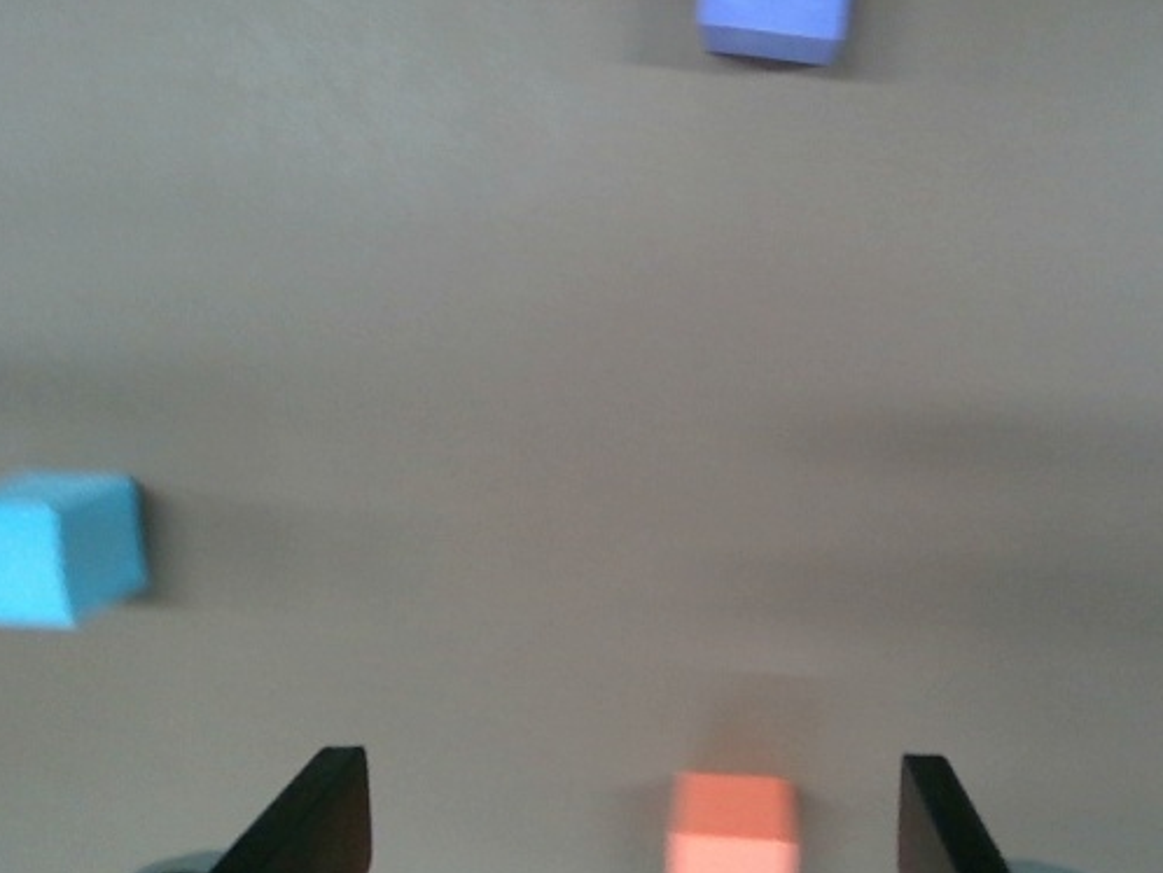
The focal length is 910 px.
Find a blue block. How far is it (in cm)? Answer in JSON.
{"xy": [45, 545], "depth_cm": 44.2}
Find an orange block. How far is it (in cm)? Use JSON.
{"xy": [729, 841], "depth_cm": 47.5}
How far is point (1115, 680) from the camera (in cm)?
50.3
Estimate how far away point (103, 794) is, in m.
0.545
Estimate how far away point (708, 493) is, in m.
0.488
